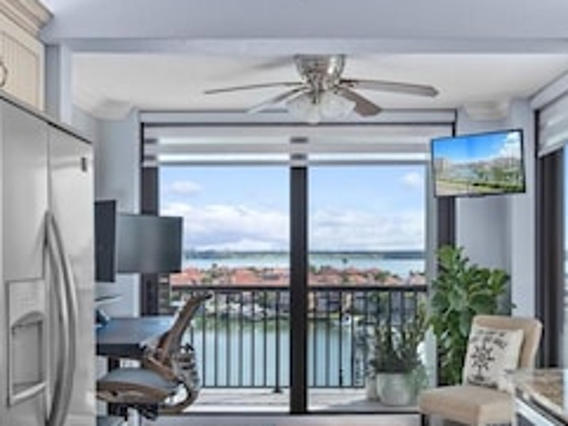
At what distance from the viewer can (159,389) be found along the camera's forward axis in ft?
14.2

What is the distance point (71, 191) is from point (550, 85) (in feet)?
13.1

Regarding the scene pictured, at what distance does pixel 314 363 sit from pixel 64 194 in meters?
4.35

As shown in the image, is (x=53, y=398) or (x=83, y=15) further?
(x=83, y=15)

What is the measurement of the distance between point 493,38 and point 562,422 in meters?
1.50

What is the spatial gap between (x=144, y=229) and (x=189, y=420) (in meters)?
1.71

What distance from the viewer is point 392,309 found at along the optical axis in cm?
683

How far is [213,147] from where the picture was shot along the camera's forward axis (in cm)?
665

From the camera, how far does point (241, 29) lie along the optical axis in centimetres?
322

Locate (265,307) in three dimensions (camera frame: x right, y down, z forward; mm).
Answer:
(-151, 793, 6882)

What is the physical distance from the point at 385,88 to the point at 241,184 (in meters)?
2.02

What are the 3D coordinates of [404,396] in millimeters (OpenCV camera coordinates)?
(962, 1472, 6500)

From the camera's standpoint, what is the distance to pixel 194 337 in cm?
696

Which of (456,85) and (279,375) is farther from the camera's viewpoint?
(279,375)

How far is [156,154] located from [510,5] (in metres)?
3.98

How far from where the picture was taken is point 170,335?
15.2 ft

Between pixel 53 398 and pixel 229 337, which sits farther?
pixel 229 337

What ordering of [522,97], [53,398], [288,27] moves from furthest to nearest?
[522,97] → [288,27] → [53,398]

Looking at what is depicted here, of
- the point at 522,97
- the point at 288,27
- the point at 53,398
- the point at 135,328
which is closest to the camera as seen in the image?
the point at 53,398

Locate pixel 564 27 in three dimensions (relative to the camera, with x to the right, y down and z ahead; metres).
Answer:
(1.06, -0.70, 3.15)

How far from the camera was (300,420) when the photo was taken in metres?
6.44

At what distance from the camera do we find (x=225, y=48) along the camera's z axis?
335cm

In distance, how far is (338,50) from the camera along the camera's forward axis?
11.1 feet
